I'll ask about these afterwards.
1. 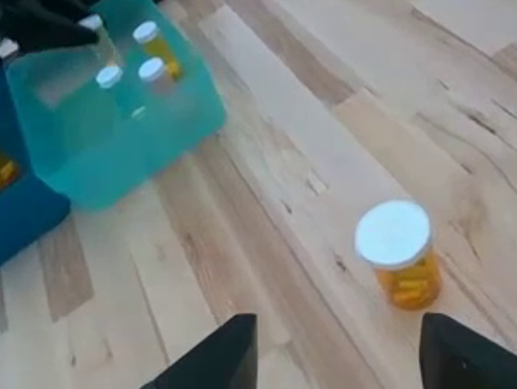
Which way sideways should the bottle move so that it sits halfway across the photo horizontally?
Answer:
left
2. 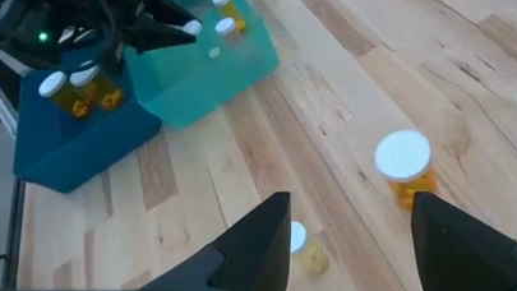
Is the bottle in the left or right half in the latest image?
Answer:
left
